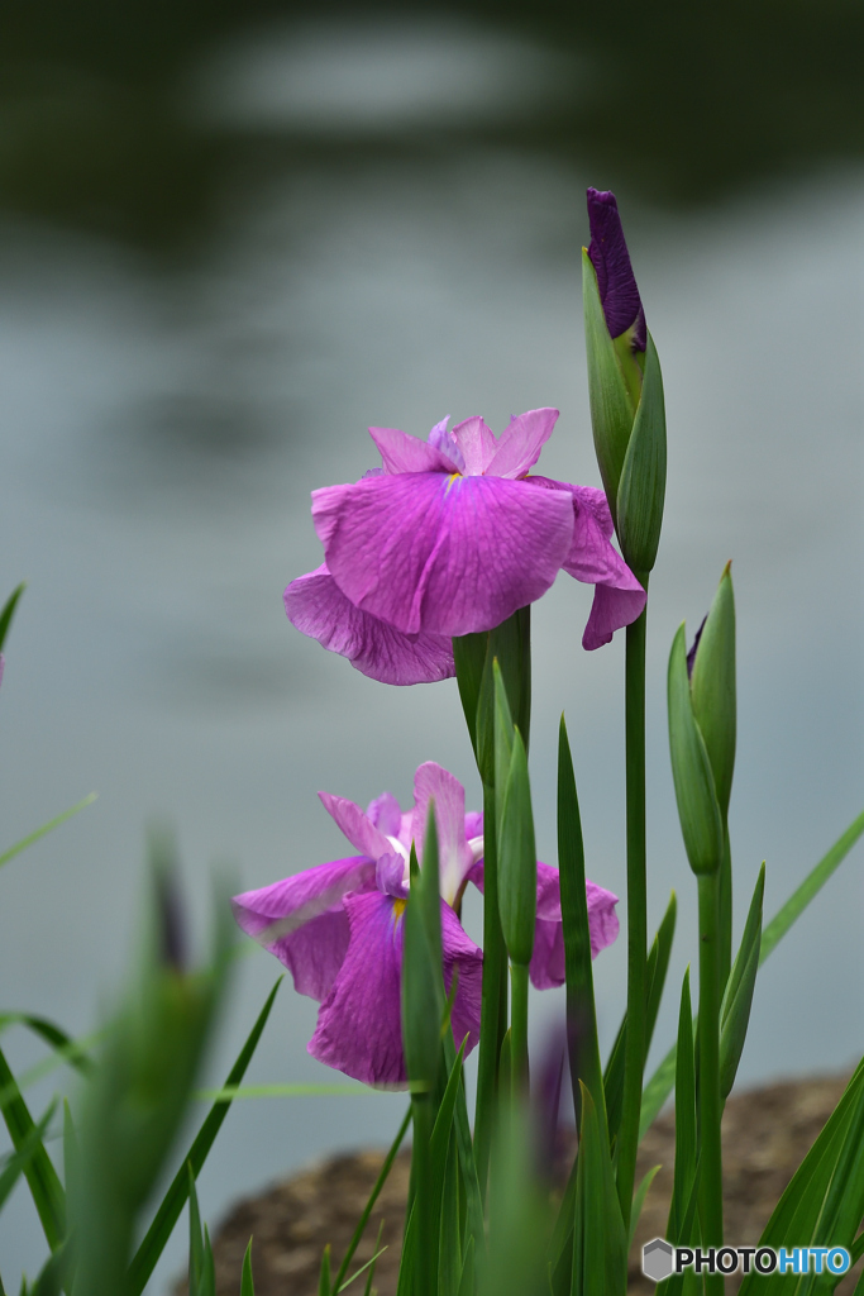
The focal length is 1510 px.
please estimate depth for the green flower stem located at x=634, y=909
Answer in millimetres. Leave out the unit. 381
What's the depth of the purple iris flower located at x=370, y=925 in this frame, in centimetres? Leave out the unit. 41.9
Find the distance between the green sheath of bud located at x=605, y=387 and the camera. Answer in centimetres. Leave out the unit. 38.7
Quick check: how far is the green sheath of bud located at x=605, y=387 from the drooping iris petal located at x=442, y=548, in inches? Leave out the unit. 2.3
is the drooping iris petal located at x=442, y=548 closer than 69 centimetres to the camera yes
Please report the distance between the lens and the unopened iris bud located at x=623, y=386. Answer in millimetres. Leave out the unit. 386
